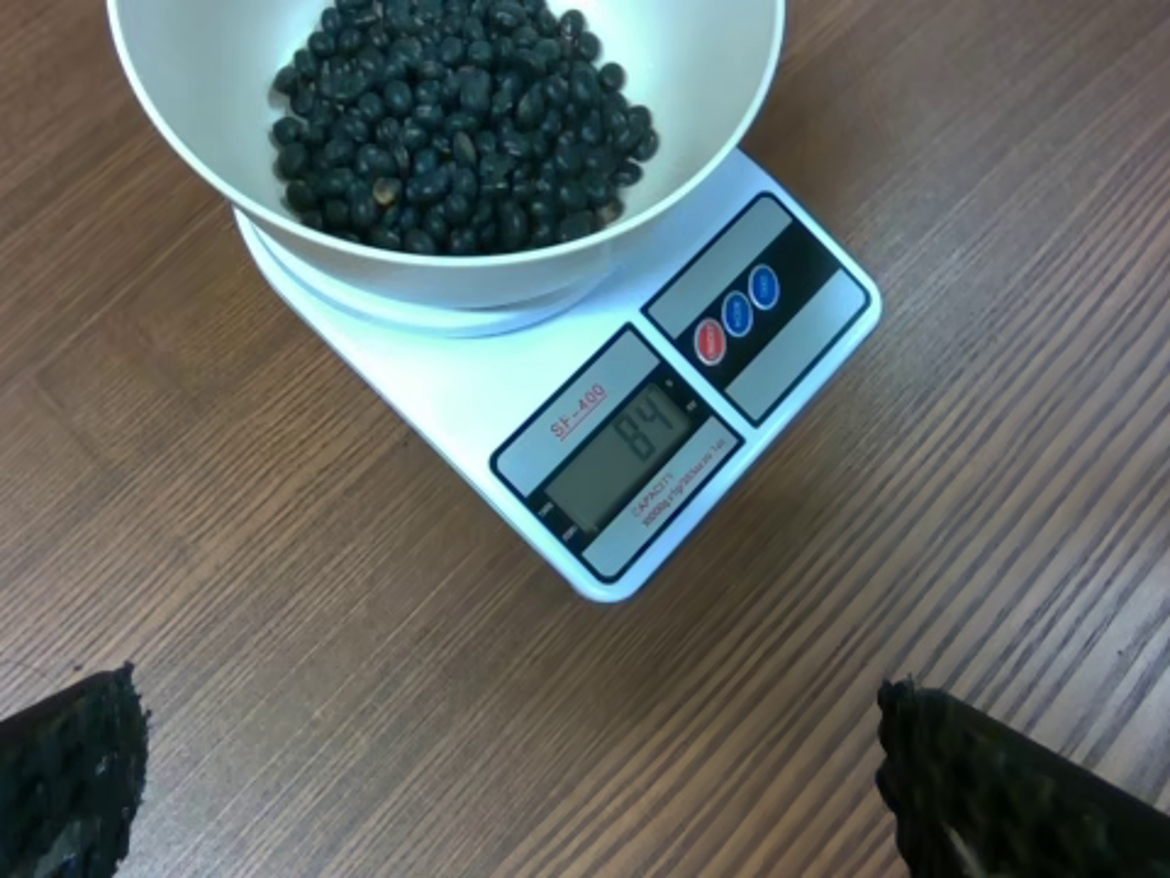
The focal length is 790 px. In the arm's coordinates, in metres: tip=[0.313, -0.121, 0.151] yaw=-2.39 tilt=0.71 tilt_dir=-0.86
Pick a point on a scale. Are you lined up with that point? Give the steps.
Scale: at (603, 398)
Going straight down, the gripper lands at: (507, 673)
Offset right in the image ≈ 0.030 m
Offset up in the image ≈ 0.087 m
Image right, in the arm's axes = (cos(yaw), sin(yaw)) = (cos(-2.39), sin(-2.39)) = (-0.731, -0.683)
Image up, in the arm's axes = (-sin(yaw), cos(yaw)) = (0.683, -0.731)
Move = offset right × image right + offset up × image up = 0.030 × (-0.731, -0.683) + 0.087 × (0.683, -0.731) = (0.037, -0.084) m
Target = tip + move = (0.313, -0.121) + (0.037, -0.084) = (0.350, -0.205) m
Distance to move = √(0.037² + (-0.084)²) = 0.092 m
Lined up (within 0.02 m)? 0.092 ≥ 0.02, so no
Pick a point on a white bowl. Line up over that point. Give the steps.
White bowl: at (205, 49)
Going straight down, the gripper lands at: (507, 673)
Offset right in the image ≈ -0.090 m
Offset up in the image ≈ 0.170 m
Image right, in the arm's axes = (cos(yaw), sin(yaw)) = (cos(-2.39), sin(-2.39)) = (-0.731, -0.683)
Image up, in the arm's axes = (-sin(yaw), cos(yaw)) = (0.683, -0.731)
Move = offset right × image right + offset up × image up = -0.090 × (-0.731, -0.683) + 0.170 × (0.683, -0.731) = (0.182, -0.063) m
Target = tip + move = (0.313, -0.121) + (0.182, -0.063) = (0.495, -0.184) m
Distance to move = √(0.182² + (-0.063)²) = 0.193 m
Lined up to begin with (within 0.02 m)? 0.193 ≥ 0.02, so no
